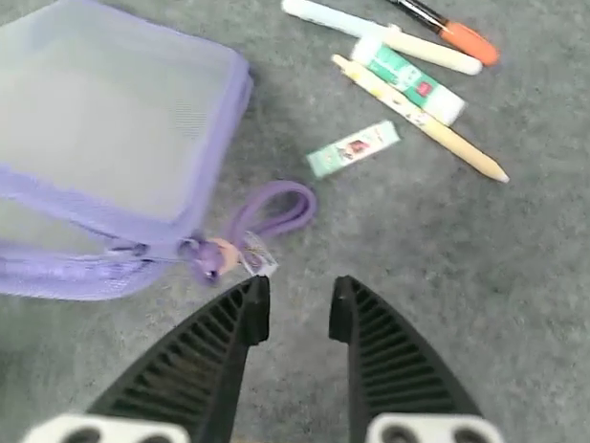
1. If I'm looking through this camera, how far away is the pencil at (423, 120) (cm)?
28.5 centimeters.
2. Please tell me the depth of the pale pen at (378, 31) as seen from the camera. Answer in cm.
29.0 centimeters.
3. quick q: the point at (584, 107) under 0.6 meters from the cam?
Yep.
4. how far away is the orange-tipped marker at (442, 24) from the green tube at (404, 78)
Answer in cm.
4.8 centimeters.
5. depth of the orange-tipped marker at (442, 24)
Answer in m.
0.290 meters.
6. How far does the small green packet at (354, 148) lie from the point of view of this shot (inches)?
11.3 inches.
